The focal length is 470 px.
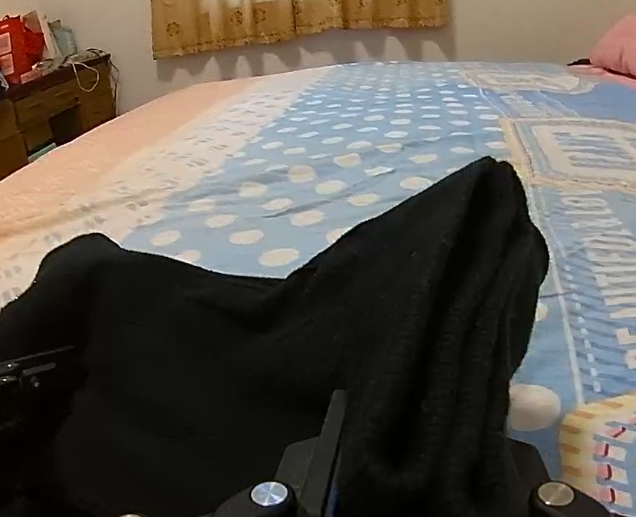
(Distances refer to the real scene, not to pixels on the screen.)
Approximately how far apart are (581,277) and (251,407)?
0.237 m

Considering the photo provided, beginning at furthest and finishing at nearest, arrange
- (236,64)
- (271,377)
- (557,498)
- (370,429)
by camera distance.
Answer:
(236,64)
(271,377)
(370,429)
(557,498)

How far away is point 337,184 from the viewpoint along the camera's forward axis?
48.9 centimetres

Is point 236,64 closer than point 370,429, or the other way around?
point 370,429

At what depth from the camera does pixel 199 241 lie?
1.368 feet

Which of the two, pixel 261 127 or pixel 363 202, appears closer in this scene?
pixel 363 202

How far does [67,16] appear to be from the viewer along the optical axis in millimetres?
2300

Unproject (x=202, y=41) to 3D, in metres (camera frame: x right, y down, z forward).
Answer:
(-0.633, -1.112, 2.222)

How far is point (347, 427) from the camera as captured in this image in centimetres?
9.1

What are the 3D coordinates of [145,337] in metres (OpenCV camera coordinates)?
(-0.078, 0.033, 0.198)

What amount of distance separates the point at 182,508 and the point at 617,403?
0.648 ft

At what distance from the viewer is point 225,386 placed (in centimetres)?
17.8

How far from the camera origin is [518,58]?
199.1 cm

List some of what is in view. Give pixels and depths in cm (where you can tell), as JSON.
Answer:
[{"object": "pants", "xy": [262, 367], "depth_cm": 17.8}, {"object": "cluttered wooden dresser", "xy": [11, 121]}]

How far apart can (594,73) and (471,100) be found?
606 mm

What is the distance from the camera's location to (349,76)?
1249mm

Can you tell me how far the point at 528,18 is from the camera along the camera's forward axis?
1877 mm

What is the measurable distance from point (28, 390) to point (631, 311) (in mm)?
320
